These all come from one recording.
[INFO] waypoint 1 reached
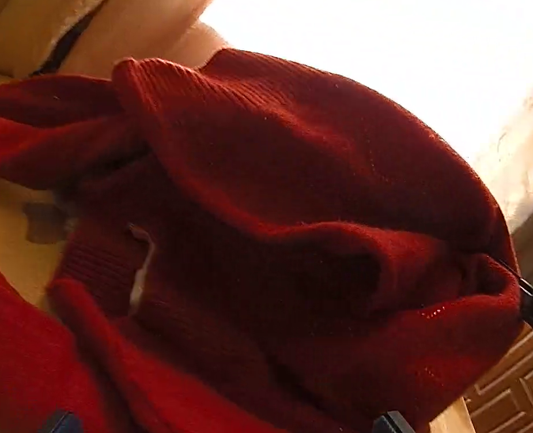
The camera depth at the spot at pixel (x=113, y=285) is 17.0 cm.
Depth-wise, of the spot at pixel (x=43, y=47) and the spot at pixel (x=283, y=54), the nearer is the spot at pixel (x=43, y=47).
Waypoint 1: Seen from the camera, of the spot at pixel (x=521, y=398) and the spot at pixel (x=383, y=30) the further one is the spot at pixel (x=521, y=398).
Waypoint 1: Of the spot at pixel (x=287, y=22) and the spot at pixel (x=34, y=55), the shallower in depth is the spot at pixel (x=34, y=55).
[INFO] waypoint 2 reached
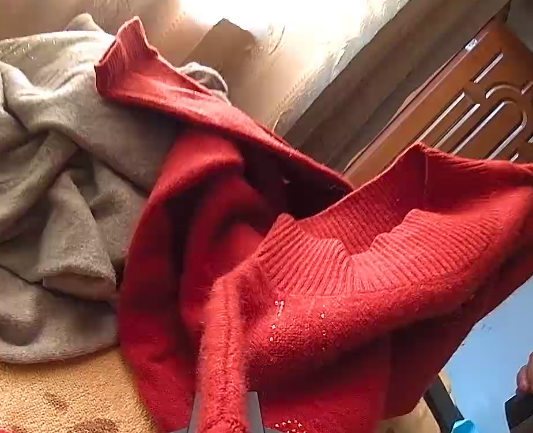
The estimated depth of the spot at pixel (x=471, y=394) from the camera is 151.3 cm.
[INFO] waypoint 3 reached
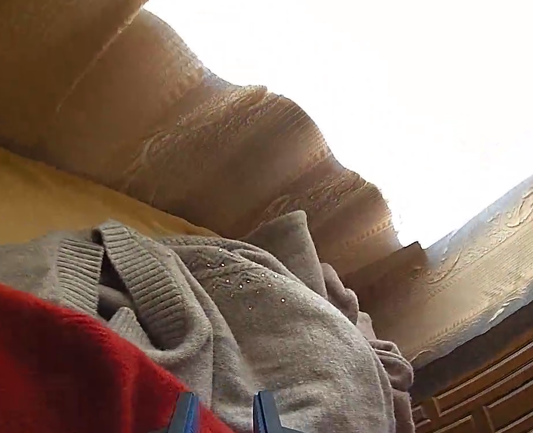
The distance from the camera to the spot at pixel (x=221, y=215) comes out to 36.5 cm.
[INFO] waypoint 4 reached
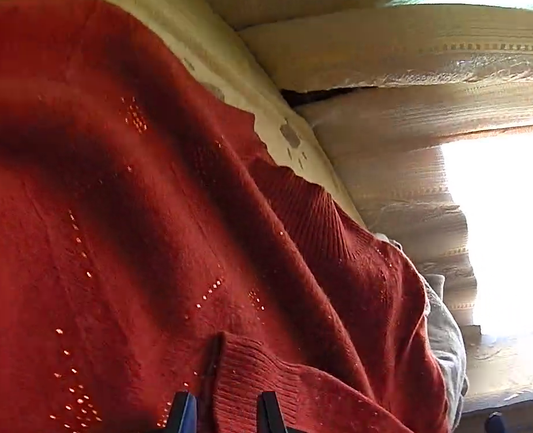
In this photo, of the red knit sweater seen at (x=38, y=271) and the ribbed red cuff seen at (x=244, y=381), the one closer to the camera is the red knit sweater.
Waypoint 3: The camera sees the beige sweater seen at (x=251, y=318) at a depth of 19.4 cm.
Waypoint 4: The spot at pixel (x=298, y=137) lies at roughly 35.1 cm from the camera.
